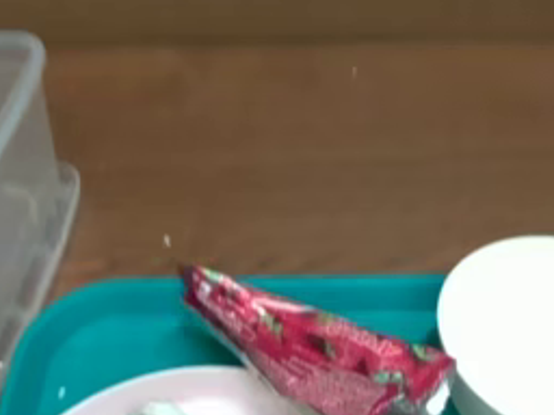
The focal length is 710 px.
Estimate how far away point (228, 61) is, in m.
0.574
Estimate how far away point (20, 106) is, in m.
0.339
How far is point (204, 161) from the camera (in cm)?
47.8
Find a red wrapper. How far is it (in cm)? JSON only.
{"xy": [366, 379], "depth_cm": 28.2}
